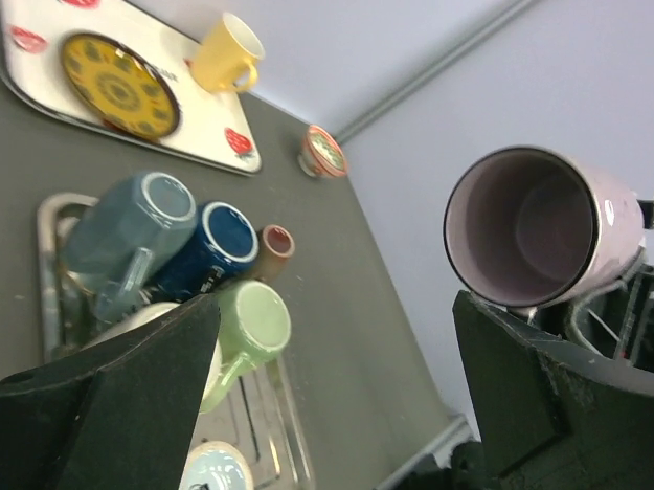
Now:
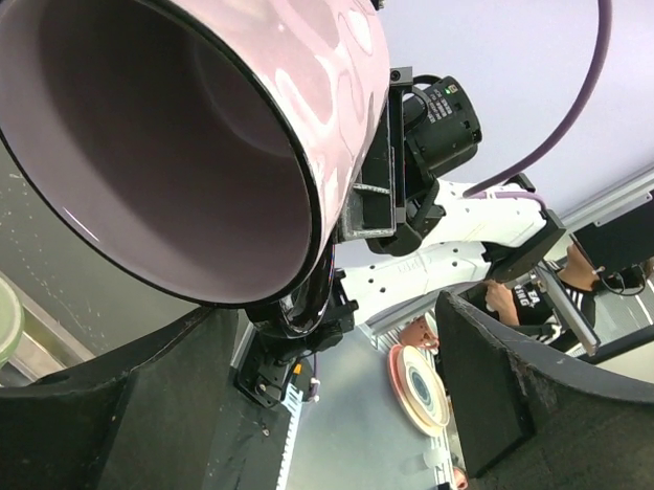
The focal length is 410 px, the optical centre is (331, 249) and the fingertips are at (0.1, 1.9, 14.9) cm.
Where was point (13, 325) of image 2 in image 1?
[285, 335]
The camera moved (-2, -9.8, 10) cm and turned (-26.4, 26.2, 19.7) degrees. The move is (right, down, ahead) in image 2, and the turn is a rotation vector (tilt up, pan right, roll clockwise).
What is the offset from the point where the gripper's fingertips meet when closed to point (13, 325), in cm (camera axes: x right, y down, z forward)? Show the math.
Same point in image 1: (285, 335)
Lens distortion: small
With the camera's turn undone = (285, 335) rotated by (26.4, -26.2, -19.7) degrees = (73, 191)
Parallax in y = 191 − 325 = -134 px
Pixels from centre = 191 − 249 = -58 px
Depth = (focal length × move down − pixels from centre × move ahead) ÷ parallax = (410 × (-9.8) − (-58) × 10) ÷ (-134) = (-4018 − (-580)) ÷ (-134) = -3438 ÷ (-134) = 25.7 cm
Right of the camera ≈ -20.3 cm
Down from the camera ≈ 4.8 cm
Offset = (right, down, depth) − fingertips = (-20.3, 4.8, 25.7) − (0.1, 1.9, 14.9) = (-20.4, 2.9, 10.8) cm
Would closing now pinch that exact spot? no
